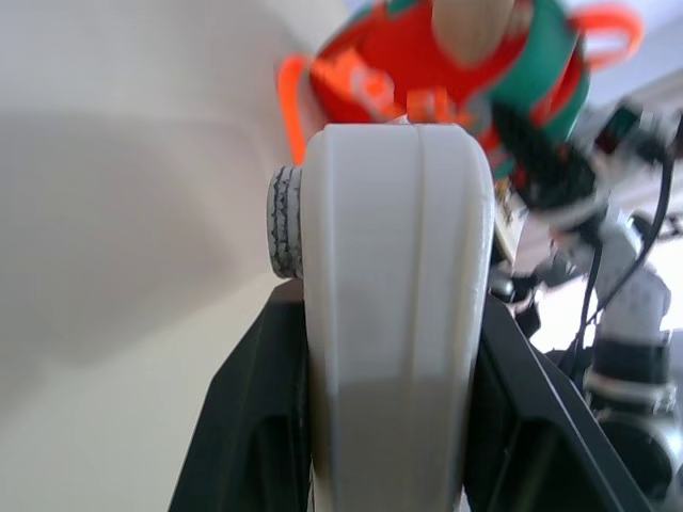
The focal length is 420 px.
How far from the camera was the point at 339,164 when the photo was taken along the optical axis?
0.198 feet

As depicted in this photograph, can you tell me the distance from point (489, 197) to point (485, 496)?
1.72 inches

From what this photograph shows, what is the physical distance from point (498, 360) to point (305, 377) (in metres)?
0.028

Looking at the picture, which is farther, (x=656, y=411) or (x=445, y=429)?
(x=656, y=411)

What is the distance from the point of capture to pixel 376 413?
6.2 cm

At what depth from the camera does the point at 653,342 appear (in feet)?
1.102

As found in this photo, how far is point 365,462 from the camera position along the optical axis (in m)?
0.064

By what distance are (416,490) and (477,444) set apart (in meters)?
0.012

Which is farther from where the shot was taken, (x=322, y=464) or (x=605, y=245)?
(x=605, y=245)

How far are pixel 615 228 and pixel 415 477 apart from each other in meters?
0.346

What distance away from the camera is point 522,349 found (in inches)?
2.51

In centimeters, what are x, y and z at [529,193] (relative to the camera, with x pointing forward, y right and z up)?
(32.1, 14.5, 4.9)

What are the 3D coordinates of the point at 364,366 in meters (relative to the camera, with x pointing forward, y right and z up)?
(0.060, 0.003, -0.016)

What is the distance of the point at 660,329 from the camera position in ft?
1.099

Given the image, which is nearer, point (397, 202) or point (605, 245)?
point (397, 202)

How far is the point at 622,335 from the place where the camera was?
345mm

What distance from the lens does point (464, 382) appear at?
0.061 meters

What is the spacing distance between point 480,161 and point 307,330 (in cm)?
3.6

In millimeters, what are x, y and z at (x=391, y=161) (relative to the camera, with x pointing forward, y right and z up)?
(60, 7, 14)

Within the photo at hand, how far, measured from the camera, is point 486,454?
2.36 inches
